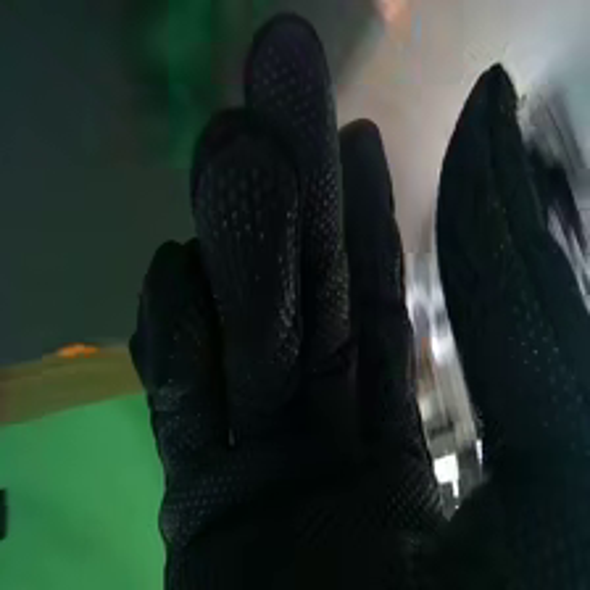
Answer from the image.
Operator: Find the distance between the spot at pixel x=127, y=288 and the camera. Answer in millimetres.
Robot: 278
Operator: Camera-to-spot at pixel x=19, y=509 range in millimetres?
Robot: 886
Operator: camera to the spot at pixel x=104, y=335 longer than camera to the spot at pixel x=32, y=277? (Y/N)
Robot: Y
